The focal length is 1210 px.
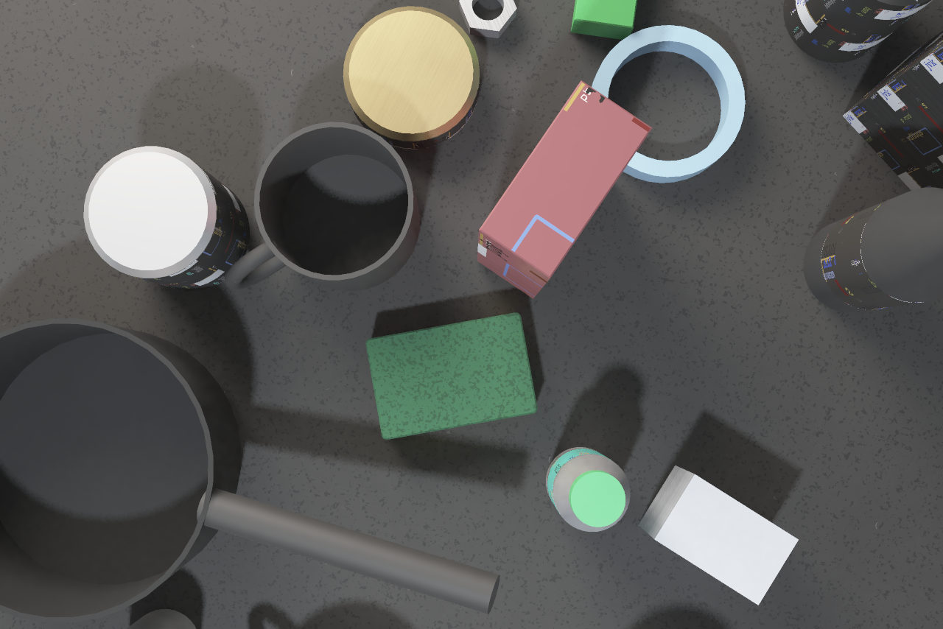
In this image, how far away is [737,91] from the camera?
0.76m

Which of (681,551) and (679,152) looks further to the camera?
(679,152)

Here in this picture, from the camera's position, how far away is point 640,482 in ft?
2.54

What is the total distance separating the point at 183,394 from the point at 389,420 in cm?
13.7

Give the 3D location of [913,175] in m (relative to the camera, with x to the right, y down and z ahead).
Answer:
(0.277, -0.087, 0.762)

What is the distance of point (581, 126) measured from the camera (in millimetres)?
612

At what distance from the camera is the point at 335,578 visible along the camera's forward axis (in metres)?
0.77

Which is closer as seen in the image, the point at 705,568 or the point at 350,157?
the point at 705,568

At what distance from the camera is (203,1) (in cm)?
78.8

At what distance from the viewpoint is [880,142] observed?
766 mm

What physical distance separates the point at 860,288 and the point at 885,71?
7.02 inches

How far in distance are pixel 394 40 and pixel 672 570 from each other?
1.233 ft

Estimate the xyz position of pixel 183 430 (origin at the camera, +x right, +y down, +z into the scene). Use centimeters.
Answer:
(-18.3, 7.4, 77.1)

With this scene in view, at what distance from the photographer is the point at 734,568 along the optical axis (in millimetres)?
703

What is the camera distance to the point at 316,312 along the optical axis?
0.78 m

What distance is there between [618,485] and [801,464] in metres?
0.17
